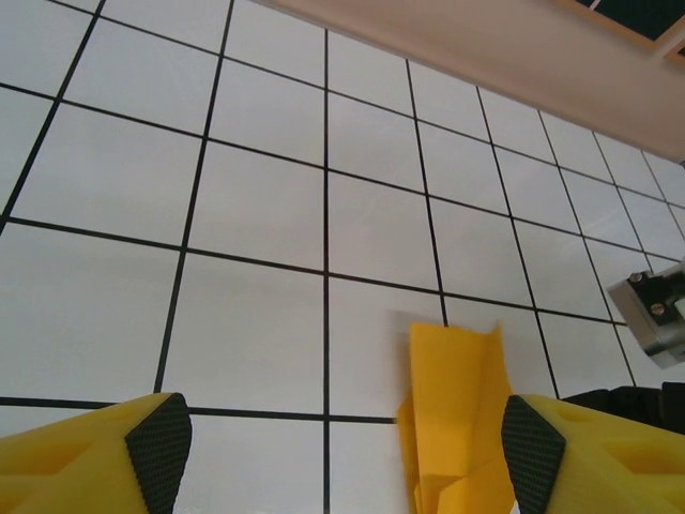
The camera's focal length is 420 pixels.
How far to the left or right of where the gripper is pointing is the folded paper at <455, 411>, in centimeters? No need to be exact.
It's 8 centimeters right.

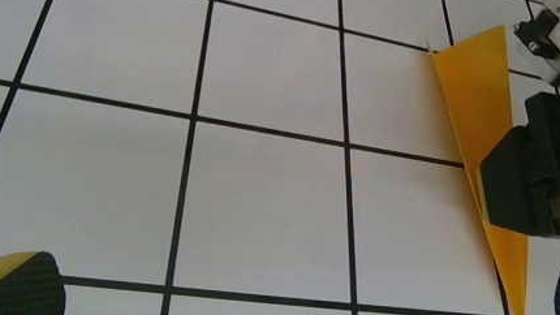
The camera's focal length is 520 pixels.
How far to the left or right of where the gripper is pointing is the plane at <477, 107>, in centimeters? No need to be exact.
It's 12 centimeters right.

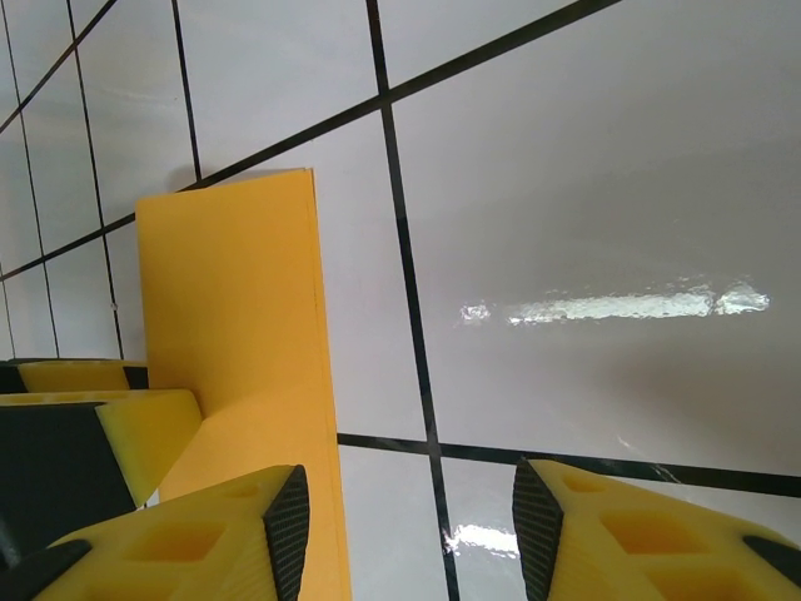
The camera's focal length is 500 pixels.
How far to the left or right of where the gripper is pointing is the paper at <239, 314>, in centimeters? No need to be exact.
It's 6 centimeters left.

